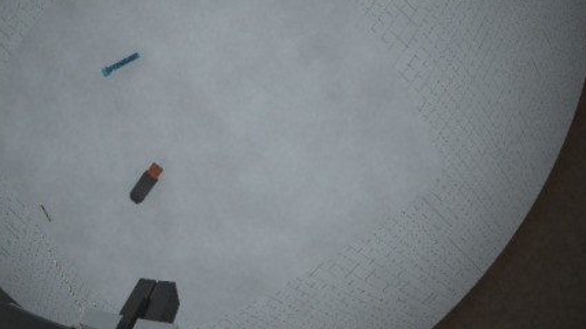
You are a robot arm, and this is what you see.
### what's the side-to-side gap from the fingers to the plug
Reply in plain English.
For the plug: 5.7 cm to the left.

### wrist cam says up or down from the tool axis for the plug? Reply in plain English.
Go up to aim at the plug.

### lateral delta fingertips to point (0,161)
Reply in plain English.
Approximately 27.9 cm to the left.

